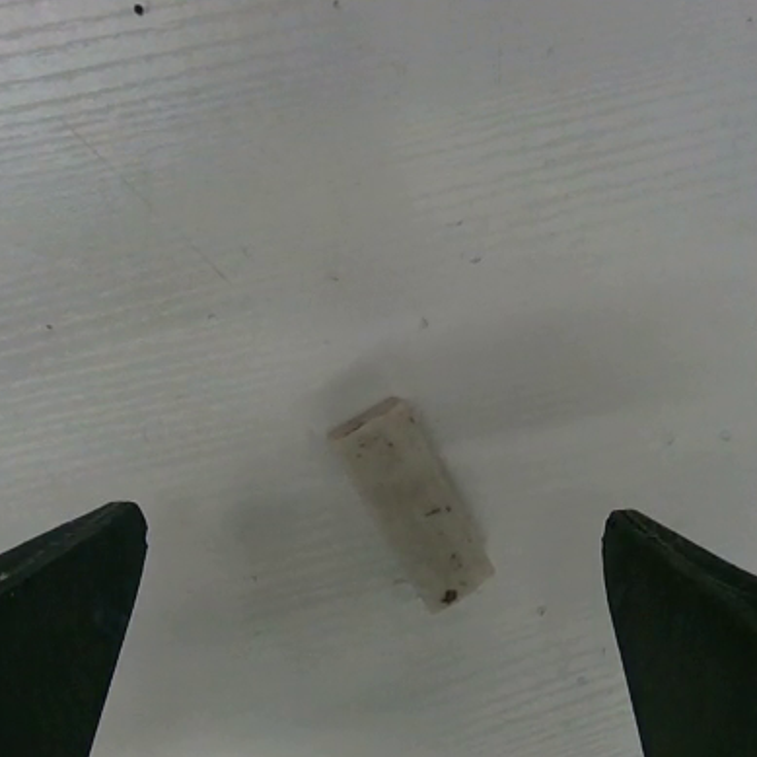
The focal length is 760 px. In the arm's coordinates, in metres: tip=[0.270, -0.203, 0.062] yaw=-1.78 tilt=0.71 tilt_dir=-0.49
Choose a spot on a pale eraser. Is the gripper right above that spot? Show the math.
Pale eraser: pixel (401, 479)
Spot straight below the gripper: (339, 474)
Offset right in the image ≈ 0.015 m
Offset up in the image ≈ -0.002 m
Image right, in the arm's axes = (cos(yaw), sin(yaw)) = (cos(-1.78), sin(-1.78)) = (-0.208, -0.978)
Image up, in the arm's axes = (-sin(yaw), cos(yaw)) = (0.978, -0.208)
Move = offset right × image right + offset up × image up = 0.015 × (-0.208, -0.978) + (-0.002) × (0.978, -0.208) = (-0.005, -0.014) m
Goal = tip + move = (0.270, -0.203) + (-0.005, -0.014) = (0.265, -0.217) m
Distance to move = √((-0.005)² + (-0.014)²) = 0.015 m
Lined up (within 0.02 m)? 0.015 < 0.02, so yes
